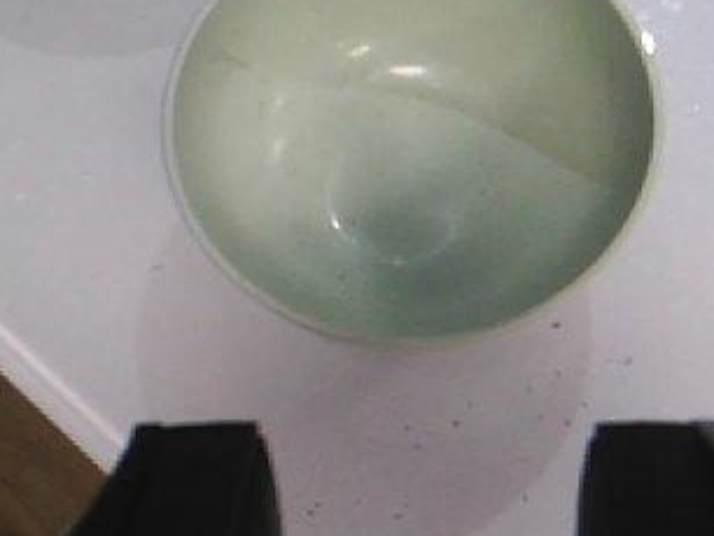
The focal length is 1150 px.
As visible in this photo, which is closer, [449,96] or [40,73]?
[449,96]

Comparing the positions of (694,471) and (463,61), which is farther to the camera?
(463,61)

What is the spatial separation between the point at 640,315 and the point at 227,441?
0.259 m

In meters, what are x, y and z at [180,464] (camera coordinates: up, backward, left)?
(-0.018, -0.106, 0.016)

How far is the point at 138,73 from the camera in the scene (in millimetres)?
384

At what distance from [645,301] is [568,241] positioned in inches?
1.94

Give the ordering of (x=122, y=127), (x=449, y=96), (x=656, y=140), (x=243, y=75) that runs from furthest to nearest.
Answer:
(x=122, y=127)
(x=449, y=96)
(x=243, y=75)
(x=656, y=140)

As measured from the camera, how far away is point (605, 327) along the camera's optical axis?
0.347m

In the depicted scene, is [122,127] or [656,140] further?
[122,127]

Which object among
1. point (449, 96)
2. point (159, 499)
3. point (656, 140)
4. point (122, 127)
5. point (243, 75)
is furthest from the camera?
point (122, 127)

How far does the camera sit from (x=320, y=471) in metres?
0.335

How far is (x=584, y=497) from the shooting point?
0.115m

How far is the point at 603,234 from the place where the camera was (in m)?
0.294

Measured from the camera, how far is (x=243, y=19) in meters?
0.323

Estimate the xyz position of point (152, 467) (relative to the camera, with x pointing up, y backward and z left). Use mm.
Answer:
(-18, -106, 18)

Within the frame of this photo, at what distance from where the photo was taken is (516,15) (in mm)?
330

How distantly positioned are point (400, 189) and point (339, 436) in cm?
7.6

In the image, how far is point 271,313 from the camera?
0.352m

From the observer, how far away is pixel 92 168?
1.222ft

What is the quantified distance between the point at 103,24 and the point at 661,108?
0.645ft

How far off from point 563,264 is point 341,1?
0.102m

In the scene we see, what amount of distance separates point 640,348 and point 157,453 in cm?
25.8

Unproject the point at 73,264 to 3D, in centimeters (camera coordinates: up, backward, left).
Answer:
(0.1, -36.1, 8.8)
